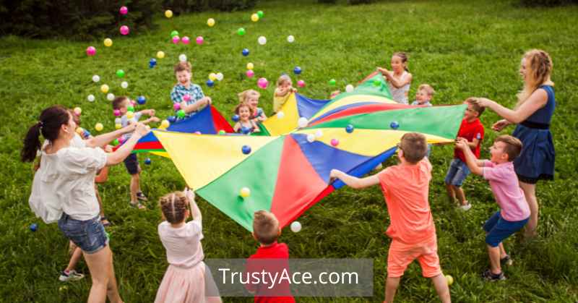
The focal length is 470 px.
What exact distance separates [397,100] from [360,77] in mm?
3133

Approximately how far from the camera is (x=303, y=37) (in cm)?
1269

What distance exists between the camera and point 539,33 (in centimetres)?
1055

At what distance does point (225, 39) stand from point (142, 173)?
7882 millimetres

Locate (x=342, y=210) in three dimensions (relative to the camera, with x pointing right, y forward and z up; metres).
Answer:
(0.58, 5.07, -0.64)

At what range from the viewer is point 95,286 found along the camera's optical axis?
3412 mm

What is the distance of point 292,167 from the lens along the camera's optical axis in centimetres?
407

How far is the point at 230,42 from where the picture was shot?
12656 mm

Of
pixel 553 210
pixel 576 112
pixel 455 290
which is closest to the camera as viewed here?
pixel 455 290

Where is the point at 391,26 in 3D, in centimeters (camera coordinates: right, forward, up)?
(288, 1313, 352)

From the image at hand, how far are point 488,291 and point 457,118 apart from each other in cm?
150

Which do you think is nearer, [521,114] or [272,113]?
[521,114]

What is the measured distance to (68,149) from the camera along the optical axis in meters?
3.12

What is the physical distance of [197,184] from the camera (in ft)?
12.3

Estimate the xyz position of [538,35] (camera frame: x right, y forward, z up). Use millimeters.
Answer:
(5556, 10367, 2573)

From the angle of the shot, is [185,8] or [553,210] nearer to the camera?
[553,210]

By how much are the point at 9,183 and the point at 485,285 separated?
5.44 metres

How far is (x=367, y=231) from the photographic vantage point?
4.69 meters

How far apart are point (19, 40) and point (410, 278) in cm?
1283

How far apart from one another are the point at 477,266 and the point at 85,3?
13.2 m

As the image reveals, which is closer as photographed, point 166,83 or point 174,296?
point 174,296

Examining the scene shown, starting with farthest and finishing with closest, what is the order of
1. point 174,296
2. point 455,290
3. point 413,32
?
point 413,32, point 455,290, point 174,296

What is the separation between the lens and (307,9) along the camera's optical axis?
62.5 ft
